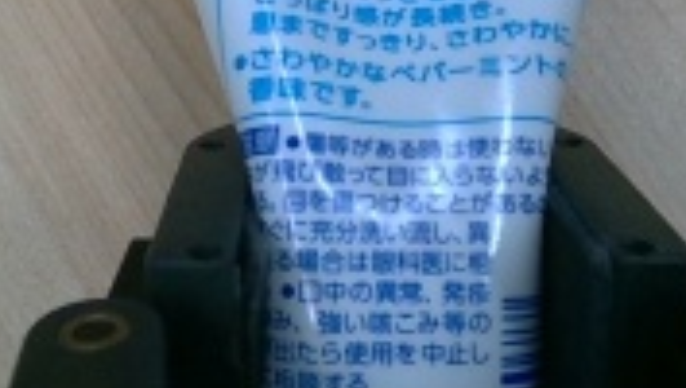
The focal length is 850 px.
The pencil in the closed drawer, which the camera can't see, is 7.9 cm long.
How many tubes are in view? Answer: Just one
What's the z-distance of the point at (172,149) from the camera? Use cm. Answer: Approx. 12.6 centimeters
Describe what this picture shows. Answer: A shiny white tube with blue Japanese text sits between the black jaws of a gripper, above a light wood-grain surface.
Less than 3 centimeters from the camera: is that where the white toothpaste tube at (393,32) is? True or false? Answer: False
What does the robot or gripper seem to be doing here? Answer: Gripping a tube
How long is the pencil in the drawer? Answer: The pencil in the drawer is 7.9 cm long.
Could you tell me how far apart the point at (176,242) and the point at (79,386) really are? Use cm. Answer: Approx. 1.7 centimeters
